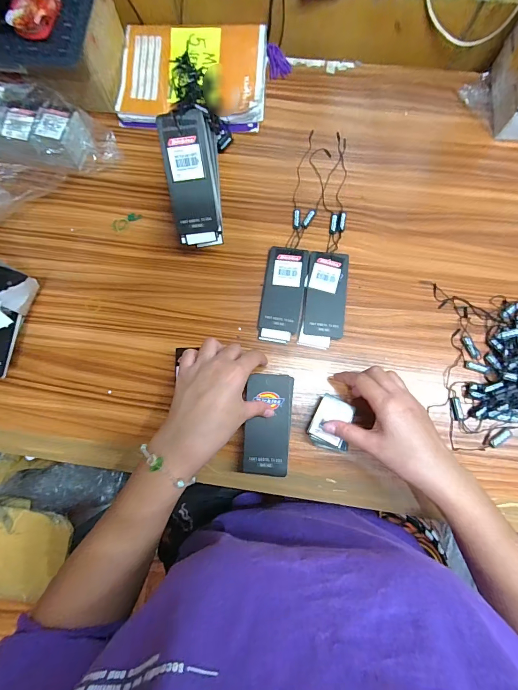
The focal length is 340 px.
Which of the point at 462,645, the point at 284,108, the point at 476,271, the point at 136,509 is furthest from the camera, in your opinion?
the point at 284,108

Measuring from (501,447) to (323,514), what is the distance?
22.1 centimetres

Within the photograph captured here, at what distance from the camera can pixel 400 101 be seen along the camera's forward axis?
48.6cm

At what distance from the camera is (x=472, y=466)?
38.5 cm

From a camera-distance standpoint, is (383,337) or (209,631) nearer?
(209,631)

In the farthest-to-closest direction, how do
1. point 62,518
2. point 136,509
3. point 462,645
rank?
point 62,518
point 136,509
point 462,645

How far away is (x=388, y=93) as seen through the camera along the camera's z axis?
489 millimetres

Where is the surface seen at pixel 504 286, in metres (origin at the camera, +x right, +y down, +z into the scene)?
(0.311, -0.074, 0.428)

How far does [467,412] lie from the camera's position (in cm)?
39.7

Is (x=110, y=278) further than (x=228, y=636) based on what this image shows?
Yes

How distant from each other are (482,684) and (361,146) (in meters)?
0.540

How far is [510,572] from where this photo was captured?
0.282 meters

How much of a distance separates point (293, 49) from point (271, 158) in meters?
0.178

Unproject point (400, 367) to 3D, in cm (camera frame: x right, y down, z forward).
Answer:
(17.3, 2.7, 41.1)

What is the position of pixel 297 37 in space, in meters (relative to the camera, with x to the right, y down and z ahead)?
(0.055, -0.440, 0.482)

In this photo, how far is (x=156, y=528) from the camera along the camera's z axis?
0.288 m

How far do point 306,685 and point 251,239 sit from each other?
421 mm

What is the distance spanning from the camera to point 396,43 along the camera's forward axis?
477mm

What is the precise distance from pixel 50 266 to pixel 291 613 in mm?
471

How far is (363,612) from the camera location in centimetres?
20.7

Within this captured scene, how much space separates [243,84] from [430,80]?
0.272 metres

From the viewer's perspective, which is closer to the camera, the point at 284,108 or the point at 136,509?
the point at 136,509

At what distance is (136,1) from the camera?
1.523 feet
